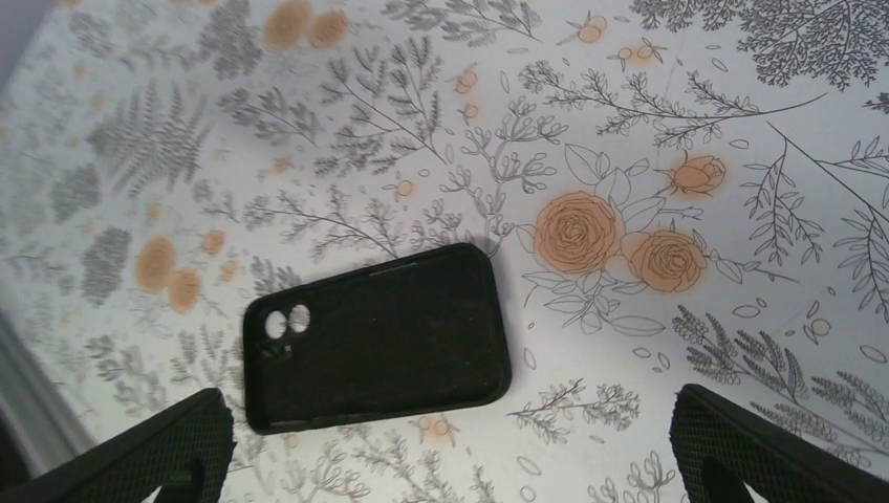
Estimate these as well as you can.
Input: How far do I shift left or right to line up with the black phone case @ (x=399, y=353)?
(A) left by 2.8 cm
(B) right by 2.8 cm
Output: A
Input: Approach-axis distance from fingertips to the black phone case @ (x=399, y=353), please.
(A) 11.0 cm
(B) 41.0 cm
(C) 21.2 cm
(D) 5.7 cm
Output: A
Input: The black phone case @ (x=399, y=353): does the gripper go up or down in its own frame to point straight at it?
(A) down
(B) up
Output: A
